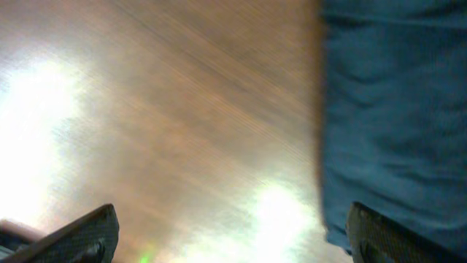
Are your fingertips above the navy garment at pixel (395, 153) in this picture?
No.
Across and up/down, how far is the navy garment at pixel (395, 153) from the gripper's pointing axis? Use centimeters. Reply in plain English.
It's 15.3 cm to the right and 4.4 cm down.
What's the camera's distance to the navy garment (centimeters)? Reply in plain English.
The camera is 22.2 cm from the navy garment.
